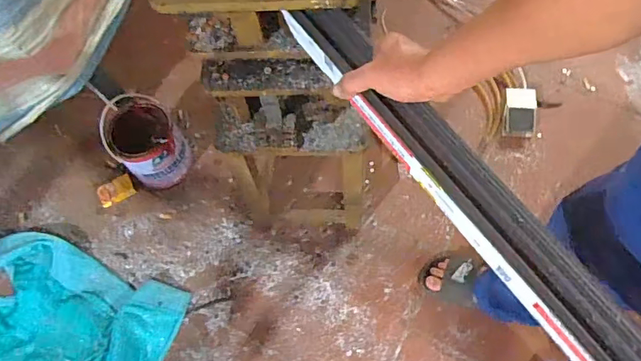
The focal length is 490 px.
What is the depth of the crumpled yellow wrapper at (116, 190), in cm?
133.9
